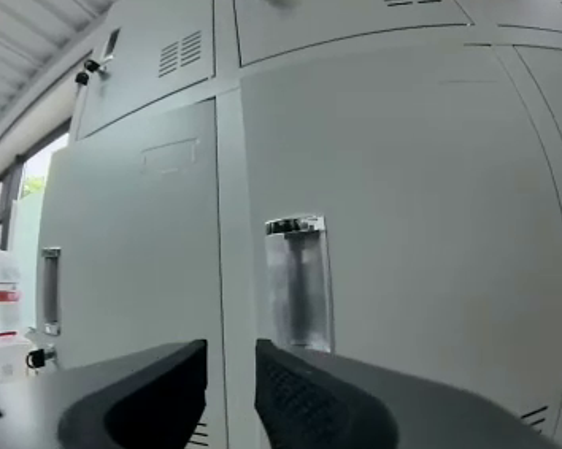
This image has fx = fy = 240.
door position in the image: 426,226
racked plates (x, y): No racked plates in view.
